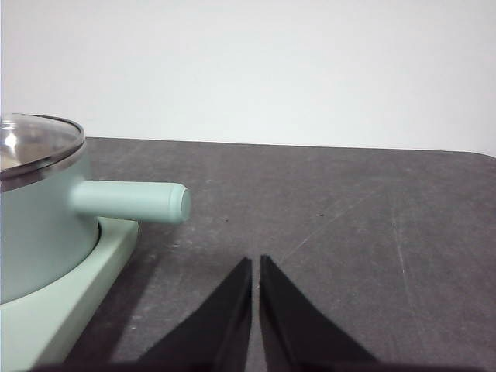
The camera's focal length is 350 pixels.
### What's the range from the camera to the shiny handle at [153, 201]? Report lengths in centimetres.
24.9

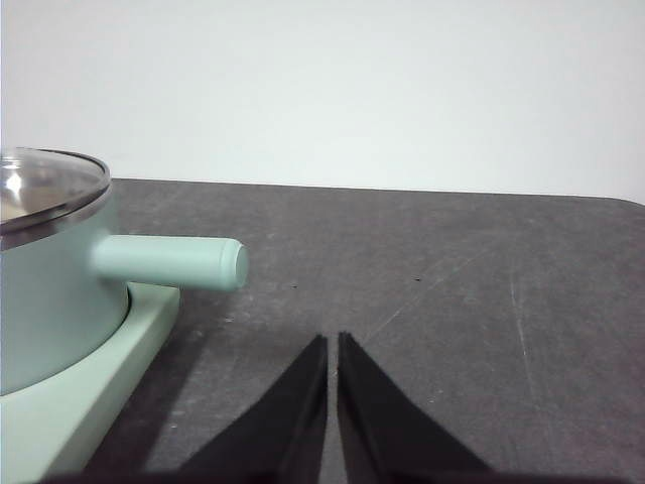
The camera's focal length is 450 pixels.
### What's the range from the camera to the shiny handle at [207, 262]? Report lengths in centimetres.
24.9

